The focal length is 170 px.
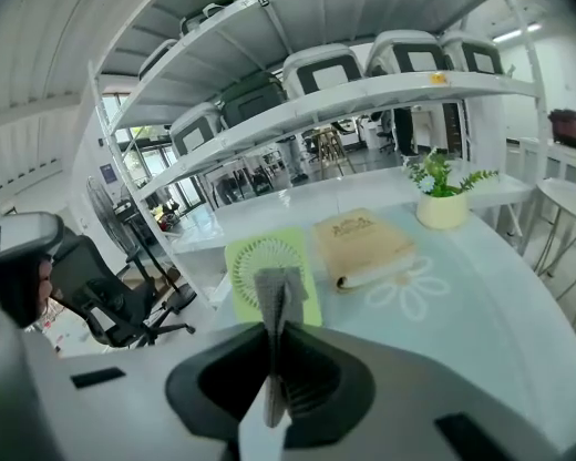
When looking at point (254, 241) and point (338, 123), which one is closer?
point (254, 241)

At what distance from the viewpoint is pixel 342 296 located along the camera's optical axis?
273 mm

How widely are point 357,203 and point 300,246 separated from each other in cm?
47.3

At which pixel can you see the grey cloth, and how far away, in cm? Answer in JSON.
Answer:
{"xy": [275, 287], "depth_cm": 9.6}

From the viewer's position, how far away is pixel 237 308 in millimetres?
249

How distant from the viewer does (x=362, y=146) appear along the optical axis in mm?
4715

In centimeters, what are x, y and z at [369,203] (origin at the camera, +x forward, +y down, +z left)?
(58.1, -10.0, -29.8)

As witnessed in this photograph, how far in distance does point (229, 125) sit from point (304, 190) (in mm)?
569

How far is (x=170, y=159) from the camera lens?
420.2 centimetres

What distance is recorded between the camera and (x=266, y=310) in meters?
0.092

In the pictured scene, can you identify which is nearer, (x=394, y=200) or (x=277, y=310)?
(x=277, y=310)

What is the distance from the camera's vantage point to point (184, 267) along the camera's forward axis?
0.946 m

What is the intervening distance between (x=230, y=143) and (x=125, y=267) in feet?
11.641

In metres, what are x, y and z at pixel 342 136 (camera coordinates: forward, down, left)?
(4.768, -2.923, -1.739)

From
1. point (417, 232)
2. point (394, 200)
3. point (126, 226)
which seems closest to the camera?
point (417, 232)

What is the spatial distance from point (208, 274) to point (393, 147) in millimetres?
4769

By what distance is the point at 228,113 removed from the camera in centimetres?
62.8

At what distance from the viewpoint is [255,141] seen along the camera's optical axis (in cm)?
99.8
